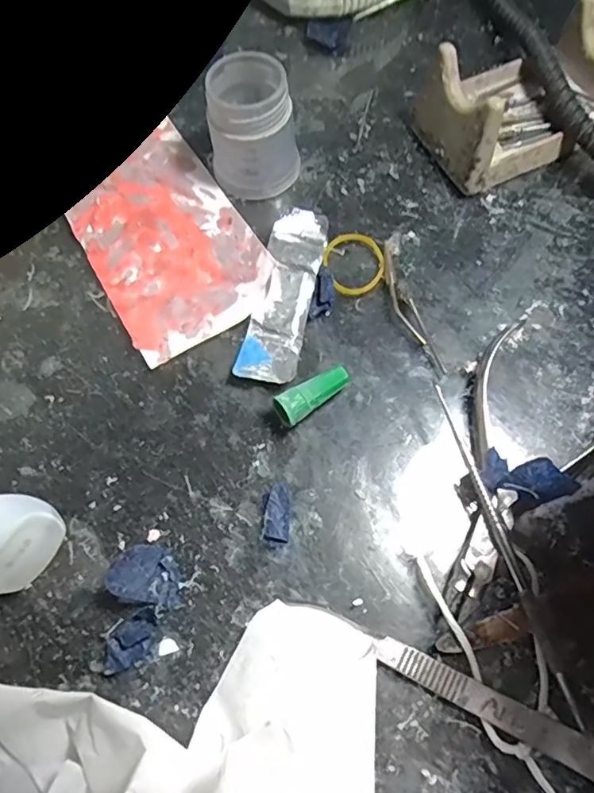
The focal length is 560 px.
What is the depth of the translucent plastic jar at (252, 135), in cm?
27.1
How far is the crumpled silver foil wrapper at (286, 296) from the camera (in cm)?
25.5
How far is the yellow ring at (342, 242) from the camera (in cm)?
26.6
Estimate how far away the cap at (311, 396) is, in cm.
23.5
